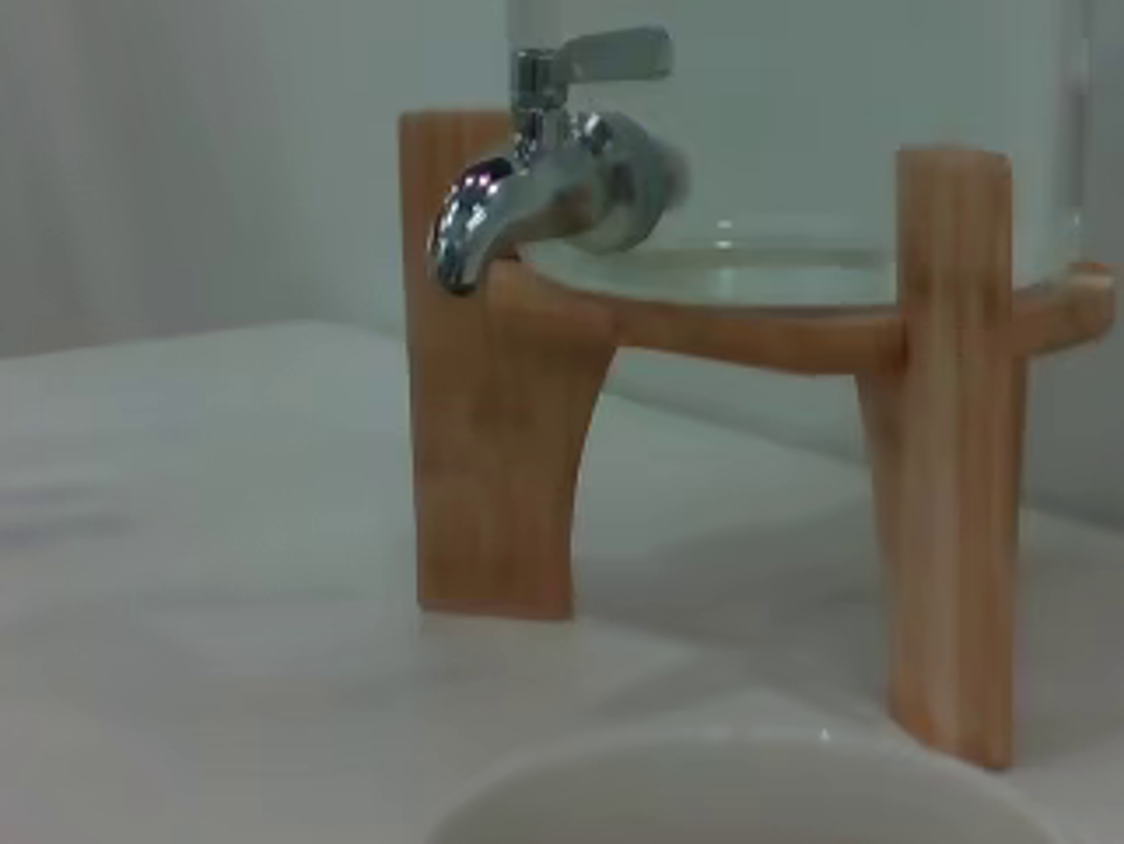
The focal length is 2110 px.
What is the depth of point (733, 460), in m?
0.790
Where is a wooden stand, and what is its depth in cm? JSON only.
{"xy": [512, 362], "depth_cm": 58.6}
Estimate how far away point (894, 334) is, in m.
0.494
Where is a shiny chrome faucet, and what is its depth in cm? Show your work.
Position in the image: (590, 176)
Endpoints: (527, 49), (570, 240)
Apparent size = sqrt((570 - 527)^2 + (240 - 49)^2) = 196 px
Actual size ≈ 4.6 cm
Distance = focal length * actual size / apparent size = 2110 * 4.6 / 196 = 49.5 cm
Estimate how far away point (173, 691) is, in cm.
54.8
